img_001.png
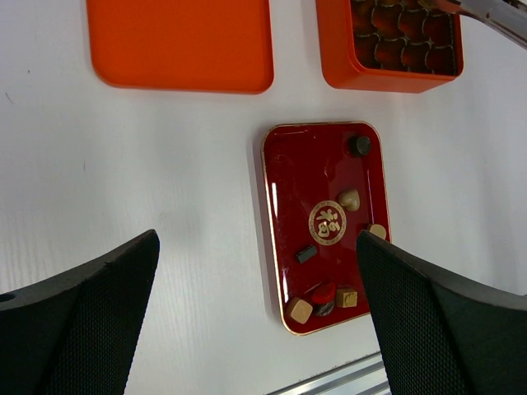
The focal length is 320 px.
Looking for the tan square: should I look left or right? right
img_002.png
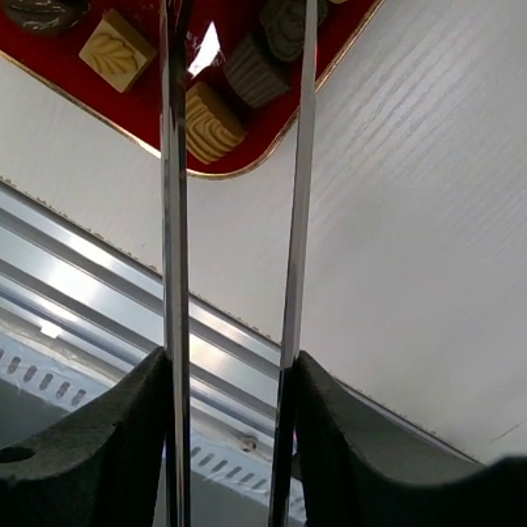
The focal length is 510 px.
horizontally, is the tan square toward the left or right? left
